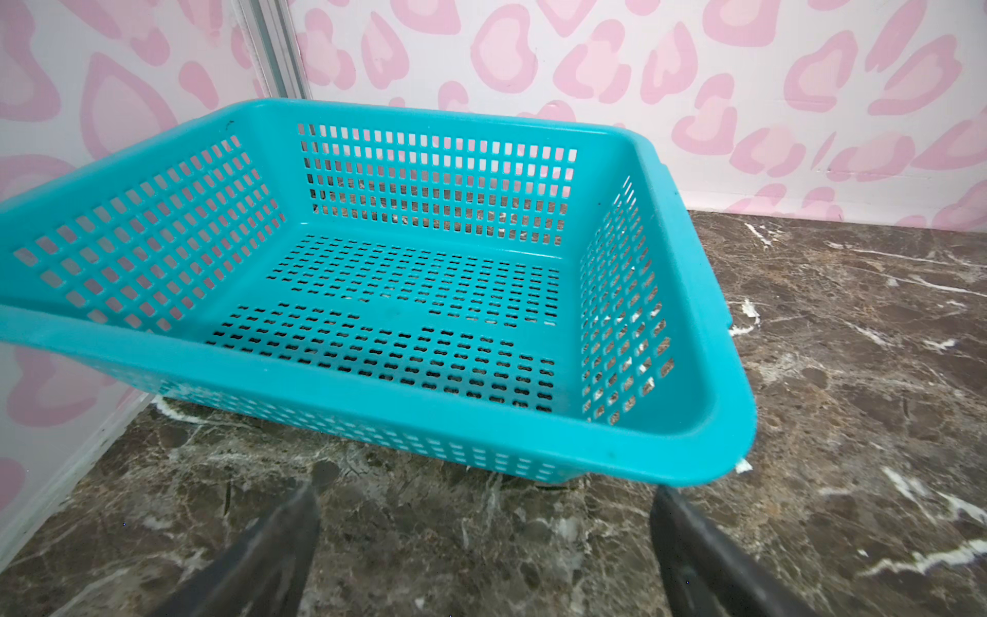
- How far the fingers are from the blue basket at pixel (374, 395) (centimeters)?
= 4.3
